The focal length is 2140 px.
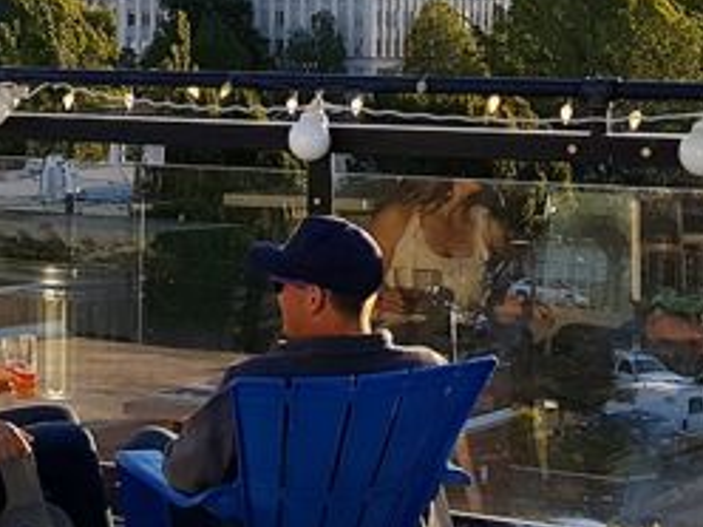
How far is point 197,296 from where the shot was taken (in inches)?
239

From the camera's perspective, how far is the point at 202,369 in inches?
239

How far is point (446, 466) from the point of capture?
14.3ft

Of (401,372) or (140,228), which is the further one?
(140,228)

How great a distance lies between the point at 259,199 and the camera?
5978mm

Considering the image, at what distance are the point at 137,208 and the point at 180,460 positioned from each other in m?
2.03

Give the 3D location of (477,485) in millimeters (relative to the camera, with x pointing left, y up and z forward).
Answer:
(-328, -578, 5547)

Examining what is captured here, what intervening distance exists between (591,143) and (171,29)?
65699mm

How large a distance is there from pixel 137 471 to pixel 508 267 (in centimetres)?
142

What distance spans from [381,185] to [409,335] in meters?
0.41

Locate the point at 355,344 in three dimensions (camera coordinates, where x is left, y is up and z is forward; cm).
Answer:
(-1, -16, 429)

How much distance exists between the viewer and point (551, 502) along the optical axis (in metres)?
5.42

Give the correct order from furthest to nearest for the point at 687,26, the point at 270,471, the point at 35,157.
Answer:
the point at 687,26 → the point at 35,157 → the point at 270,471

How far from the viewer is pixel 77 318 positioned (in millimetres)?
6298

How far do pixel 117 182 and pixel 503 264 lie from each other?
131cm

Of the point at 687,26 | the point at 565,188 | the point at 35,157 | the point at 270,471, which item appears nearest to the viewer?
the point at 270,471

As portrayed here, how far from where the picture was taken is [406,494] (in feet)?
13.9

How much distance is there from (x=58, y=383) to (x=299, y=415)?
2376mm

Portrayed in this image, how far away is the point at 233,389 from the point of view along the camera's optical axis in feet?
13.4

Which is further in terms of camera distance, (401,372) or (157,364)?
(157,364)

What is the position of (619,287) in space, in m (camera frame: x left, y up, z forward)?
(-0.67, -0.06, 5.30)

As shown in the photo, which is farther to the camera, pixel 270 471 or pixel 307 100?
pixel 307 100

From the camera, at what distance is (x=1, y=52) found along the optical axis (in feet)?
214
